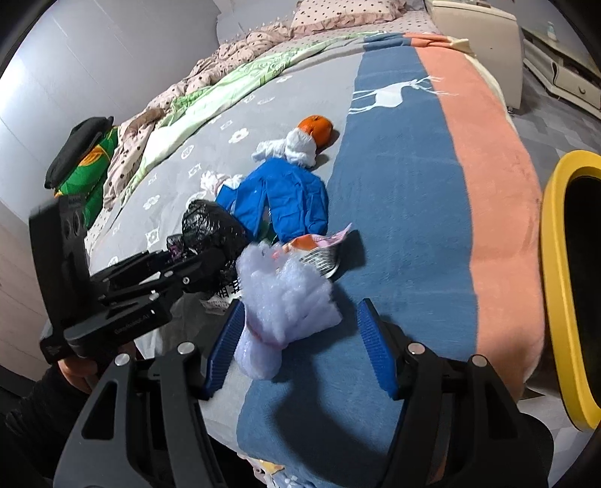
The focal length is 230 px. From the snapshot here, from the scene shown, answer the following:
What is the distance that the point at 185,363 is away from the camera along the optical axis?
2.58 inches

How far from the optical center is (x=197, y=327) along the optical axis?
0.619 ft

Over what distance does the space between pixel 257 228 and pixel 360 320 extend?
118 mm

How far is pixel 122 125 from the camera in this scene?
888mm

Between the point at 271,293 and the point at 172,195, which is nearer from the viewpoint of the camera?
the point at 271,293

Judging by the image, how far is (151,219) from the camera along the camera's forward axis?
378 mm

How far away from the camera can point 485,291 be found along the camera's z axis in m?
0.111

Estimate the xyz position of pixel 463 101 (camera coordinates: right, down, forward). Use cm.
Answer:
(21.1, -18.6, 20.2)

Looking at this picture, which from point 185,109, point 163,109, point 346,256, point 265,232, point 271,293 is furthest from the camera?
point 163,109

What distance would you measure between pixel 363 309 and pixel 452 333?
0.057 metres

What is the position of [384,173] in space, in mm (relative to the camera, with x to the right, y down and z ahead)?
(77, -66, 198)

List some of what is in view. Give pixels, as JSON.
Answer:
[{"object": "pink band", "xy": [249, 328]}]

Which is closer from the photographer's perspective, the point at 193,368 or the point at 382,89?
the point at 193,368

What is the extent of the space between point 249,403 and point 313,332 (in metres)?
0.069

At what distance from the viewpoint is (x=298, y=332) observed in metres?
0.120

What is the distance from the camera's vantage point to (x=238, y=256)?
0.603 ft

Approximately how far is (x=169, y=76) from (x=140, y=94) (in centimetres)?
34.0

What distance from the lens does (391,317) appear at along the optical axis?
0.127 metres
